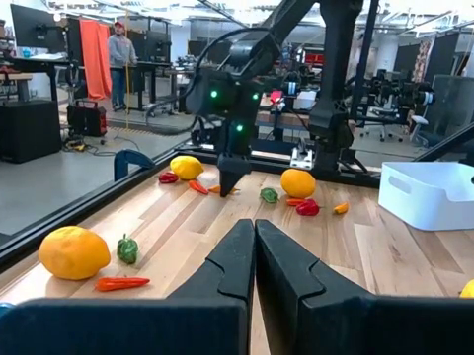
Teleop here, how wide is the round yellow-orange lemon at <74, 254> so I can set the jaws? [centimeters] 7 centimeters
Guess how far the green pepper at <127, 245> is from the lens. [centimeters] 40 centimeters
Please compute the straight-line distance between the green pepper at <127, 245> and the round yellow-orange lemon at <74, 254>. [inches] 3 inches
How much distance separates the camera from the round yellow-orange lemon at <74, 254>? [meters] 0.34 meters
